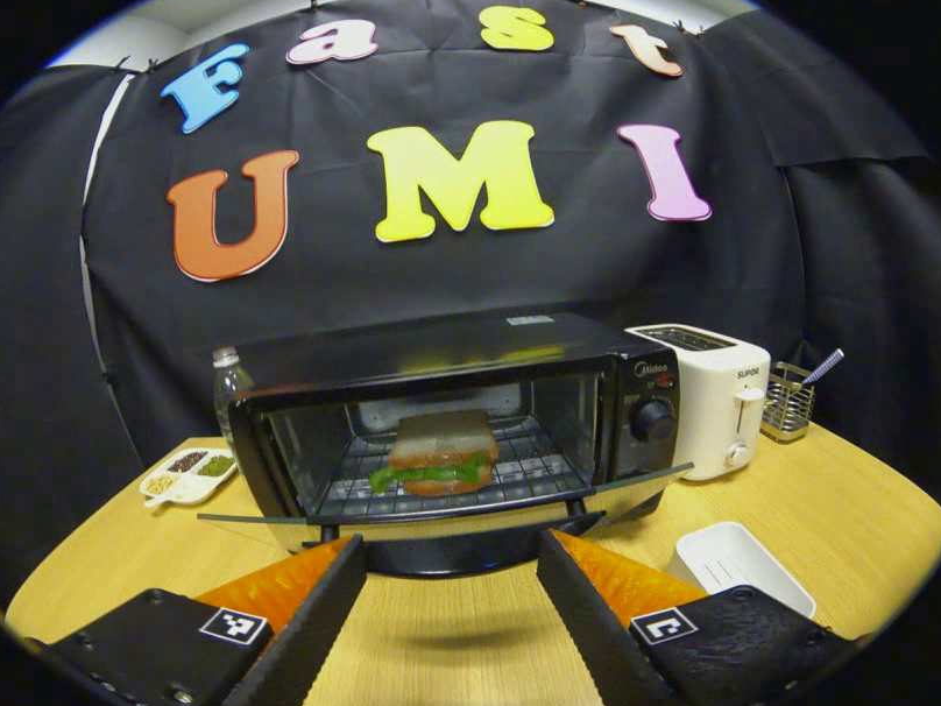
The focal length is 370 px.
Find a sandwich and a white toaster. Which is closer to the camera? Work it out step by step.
Sandwich: pixel (444, 456), depth ≈ 31.6 cm
White toaster: pixel (723, 365), depth ≈ 28.0 cm
Comparison: 28.0 < 31.6
Closer: white toaster
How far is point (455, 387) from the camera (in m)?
0.224
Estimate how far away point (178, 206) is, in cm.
53.3
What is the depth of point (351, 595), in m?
0.116
